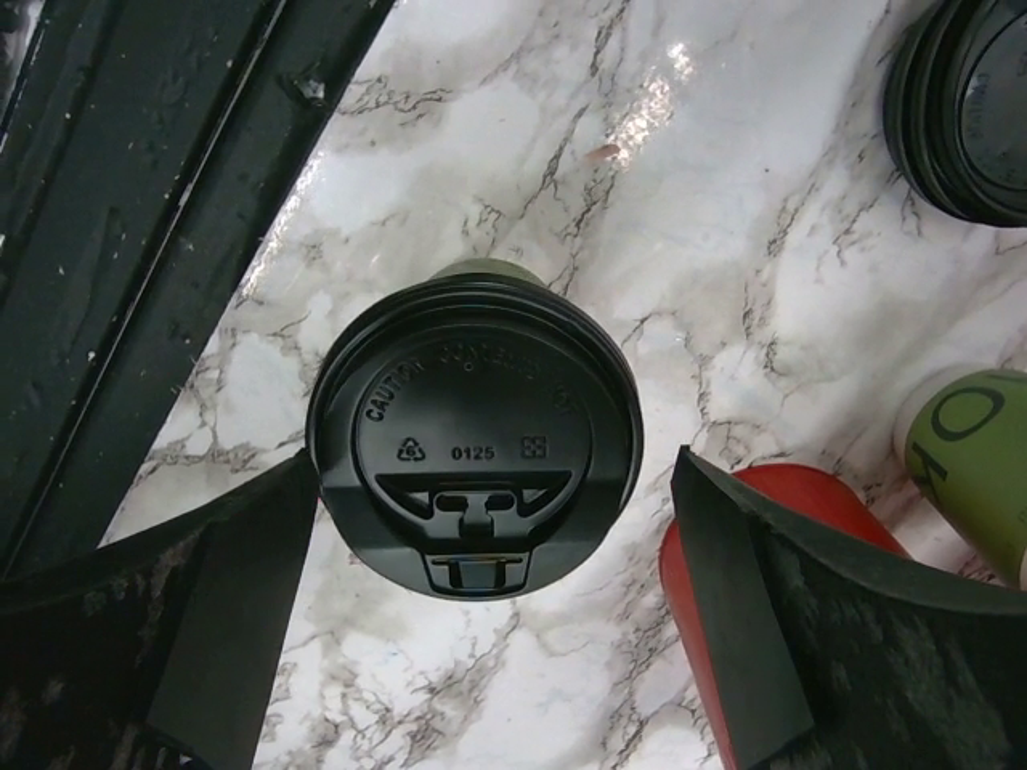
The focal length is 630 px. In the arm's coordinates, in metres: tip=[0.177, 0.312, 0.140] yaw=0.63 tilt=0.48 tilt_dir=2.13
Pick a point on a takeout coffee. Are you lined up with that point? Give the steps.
Takeout coffee: at (474, 433)
Where the gripper would land: (492, 452)
Error right in the image ≈ -0.004 m
Error up in the image ≈ 0.006 m
Image right, in the arm's axes = (cos(yaw), sin(yaw)) = (cos(0.63), sin(0.63)) = (0.808, 0.589)
Image up, in the arm's axes = (-sin(yaw), cos(yaw)) = (-0.589, 0.808)
Move = error right × image right + error up × image up = -0.004 × (0.808, 0.589) + 0.006 × (-0.589, 0.808) = (-0.007, 0.002) m
Target = tip + move = (0.177, 0.312) + (-0.007, 0.002) = (0.170, 0.314) m
Distance to move = √((-0.007)² + 0.002²) = 0.007 m
Lined up (within 0.02 m)? 0.007 < 0.02, so yes
